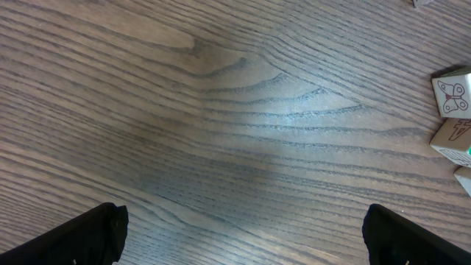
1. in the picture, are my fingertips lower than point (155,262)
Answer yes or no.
no
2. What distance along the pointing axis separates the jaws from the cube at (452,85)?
about 90 mm
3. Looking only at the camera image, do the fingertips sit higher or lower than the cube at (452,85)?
lower
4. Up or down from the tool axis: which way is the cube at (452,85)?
up
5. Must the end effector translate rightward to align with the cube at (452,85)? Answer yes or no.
yes
